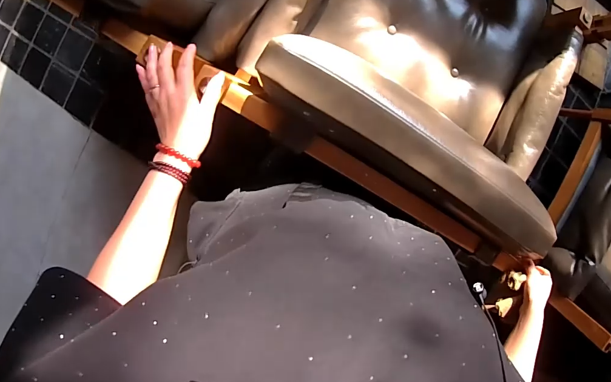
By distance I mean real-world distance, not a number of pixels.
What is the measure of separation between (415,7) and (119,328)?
0.91m

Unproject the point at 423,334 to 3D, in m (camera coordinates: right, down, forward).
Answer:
(0.076, 0.093, 0.220)

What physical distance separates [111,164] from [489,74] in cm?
132.5

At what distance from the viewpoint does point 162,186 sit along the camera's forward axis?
1.348 ft

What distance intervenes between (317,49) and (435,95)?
0.53 m

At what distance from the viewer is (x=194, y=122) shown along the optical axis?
43.3 centimetres

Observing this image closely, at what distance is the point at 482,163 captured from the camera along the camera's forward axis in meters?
0.50

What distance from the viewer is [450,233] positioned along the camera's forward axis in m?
0.56

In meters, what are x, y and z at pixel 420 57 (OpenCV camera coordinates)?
(0.289, -0.319, 0.845)

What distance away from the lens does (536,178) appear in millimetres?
1455

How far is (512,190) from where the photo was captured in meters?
0.51

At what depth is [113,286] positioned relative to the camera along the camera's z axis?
356mm

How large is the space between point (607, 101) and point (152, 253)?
2.03 meters

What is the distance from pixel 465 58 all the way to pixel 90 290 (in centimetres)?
93.8

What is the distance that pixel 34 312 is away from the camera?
235 mm

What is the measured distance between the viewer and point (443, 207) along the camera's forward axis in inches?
20.83

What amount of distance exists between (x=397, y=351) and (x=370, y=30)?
2.568 feet

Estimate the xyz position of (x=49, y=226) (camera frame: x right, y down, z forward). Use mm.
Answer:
(-1091, 186, 1335)
